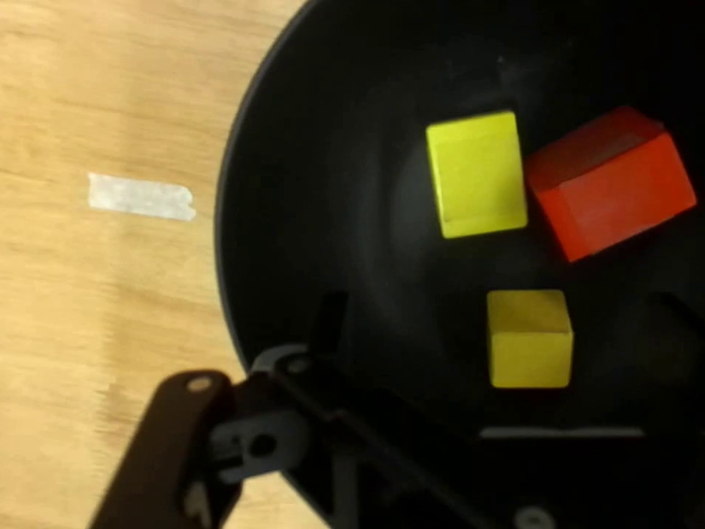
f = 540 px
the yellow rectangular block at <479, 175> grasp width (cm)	2.8
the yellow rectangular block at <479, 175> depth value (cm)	17.0
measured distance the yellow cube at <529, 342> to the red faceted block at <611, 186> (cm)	5.7
